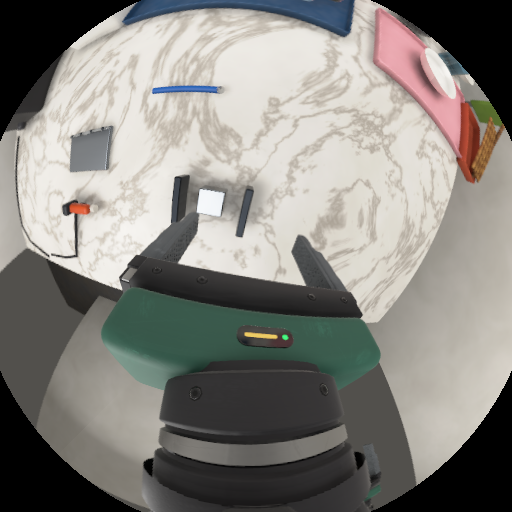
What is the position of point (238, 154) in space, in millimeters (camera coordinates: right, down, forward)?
(-33, -193, 281)

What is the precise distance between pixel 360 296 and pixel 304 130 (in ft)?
1.749

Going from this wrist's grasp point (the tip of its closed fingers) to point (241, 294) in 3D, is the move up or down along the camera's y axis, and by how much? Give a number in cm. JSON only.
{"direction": "down", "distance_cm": 4.1}

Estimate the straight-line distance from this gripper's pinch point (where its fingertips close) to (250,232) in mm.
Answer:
185

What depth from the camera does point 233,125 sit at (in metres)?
0.249

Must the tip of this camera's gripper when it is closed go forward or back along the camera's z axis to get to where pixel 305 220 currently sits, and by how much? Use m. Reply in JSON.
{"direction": "forward", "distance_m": 0.173}

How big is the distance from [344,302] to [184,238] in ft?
0.409

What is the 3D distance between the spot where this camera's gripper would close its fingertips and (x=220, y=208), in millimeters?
140

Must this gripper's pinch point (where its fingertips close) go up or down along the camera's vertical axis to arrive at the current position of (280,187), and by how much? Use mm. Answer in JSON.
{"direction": "up", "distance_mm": 112}

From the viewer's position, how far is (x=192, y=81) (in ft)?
0.611

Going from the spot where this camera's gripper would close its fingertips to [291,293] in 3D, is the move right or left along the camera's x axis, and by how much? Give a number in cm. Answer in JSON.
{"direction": "right", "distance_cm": 2.5}

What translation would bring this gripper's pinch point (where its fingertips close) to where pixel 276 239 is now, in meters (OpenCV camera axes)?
(0.055, -0.012, 0.195)

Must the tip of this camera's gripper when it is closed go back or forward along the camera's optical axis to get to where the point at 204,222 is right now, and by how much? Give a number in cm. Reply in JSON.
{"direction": "forward", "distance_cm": 16.5}

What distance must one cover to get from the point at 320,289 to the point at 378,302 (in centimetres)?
66.7

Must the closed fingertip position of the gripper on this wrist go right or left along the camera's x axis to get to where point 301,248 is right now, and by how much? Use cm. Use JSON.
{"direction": "right", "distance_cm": 5.6}

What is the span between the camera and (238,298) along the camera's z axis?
0.064 m

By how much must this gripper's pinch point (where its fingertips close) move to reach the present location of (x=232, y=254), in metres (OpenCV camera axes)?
(-0.046, 0.022, 0.209)

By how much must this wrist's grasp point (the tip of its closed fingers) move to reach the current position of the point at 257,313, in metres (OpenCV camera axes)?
(0.010, 0.046, -0.124)

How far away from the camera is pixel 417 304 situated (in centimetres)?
76.3

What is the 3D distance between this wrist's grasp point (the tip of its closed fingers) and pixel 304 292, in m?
0.119
